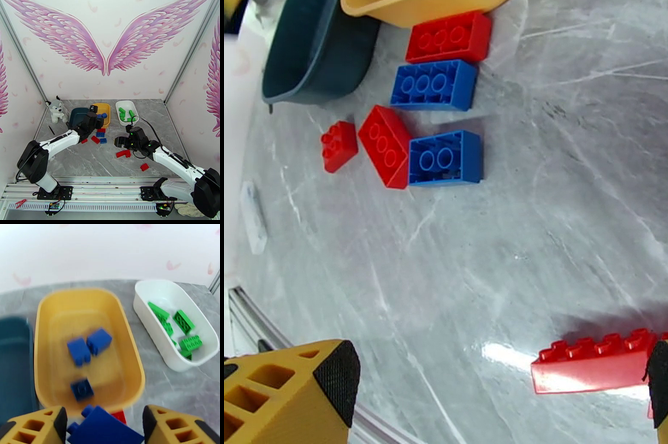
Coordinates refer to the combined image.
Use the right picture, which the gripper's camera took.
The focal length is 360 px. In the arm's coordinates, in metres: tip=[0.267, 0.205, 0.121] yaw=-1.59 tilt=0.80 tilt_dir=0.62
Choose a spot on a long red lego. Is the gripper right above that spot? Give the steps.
Long red lego: at (593, 361)
Spot straight below the gripper: (613, 298)
Offset right in the picture ≈ 0.000 m
Offset up in the picture ≈ -0.027 m
Picture right, in the arm's axes = (cos(yaw), sin(yaw)) = (cos(-1.59), sin(-1.59)) = (-0.019, -1.000)
Picture up, in the arm's axes = (-sin(yaw), cos(yaw)) = (1.000, -0.019)
Move = offset right * picture right + offset up * picture up = 0.000 * (-0.019, -1.000) + (-0.027) * (1.000, -0.019) = (-0.027, 0.001) m
Target = tip + move = (0.267, 0.205) + (-0.027, 0.001) = (0.240, 0.206) m
Length of the move = sqrt((-0.027)^2 + 0.001^2) = 0.027 m
Lined up (within 0.02 m)? 0.027 >= 0.02, so no
